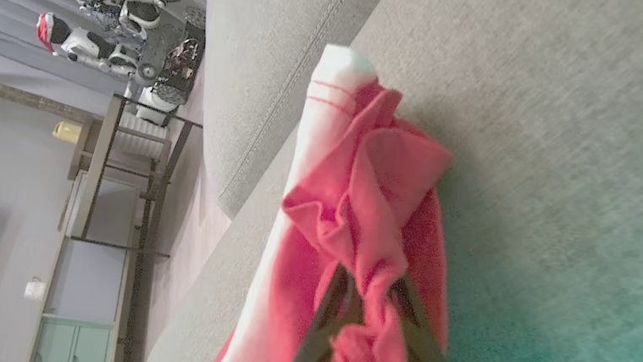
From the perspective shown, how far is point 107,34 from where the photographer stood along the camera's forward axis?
3.345 m

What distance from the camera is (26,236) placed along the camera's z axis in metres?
2.585

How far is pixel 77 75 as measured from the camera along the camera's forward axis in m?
3.617

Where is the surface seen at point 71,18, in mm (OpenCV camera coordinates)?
(-1831, -1187, 3400)

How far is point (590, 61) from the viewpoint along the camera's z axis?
0.099 meters

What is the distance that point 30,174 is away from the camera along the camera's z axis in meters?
2.894

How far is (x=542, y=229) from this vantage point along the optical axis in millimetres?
95

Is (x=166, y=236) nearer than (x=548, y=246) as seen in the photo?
No

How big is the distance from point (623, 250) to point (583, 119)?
1.33 inches

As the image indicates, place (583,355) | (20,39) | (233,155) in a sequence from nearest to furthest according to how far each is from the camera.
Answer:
(583,355) < (233,155) < (20,39)

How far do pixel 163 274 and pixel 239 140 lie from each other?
200.7 centimetres

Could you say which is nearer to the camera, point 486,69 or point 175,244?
point 486,69

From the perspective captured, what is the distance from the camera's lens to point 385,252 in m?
0.095

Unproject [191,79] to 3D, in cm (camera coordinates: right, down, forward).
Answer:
(-92.5, -71.8, 322.2)

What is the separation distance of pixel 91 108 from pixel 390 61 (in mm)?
3792

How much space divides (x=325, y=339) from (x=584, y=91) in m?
0.084

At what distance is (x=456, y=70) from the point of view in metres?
0.144

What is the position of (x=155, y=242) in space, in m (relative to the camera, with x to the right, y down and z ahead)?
(-1.024, 0.385, 2.684)

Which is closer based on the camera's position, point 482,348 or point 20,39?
point 482,348

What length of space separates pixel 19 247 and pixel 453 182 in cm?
300.2

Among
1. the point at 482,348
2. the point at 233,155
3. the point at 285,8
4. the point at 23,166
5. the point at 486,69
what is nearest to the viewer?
the point at 482,348

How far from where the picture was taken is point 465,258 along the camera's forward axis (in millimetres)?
114
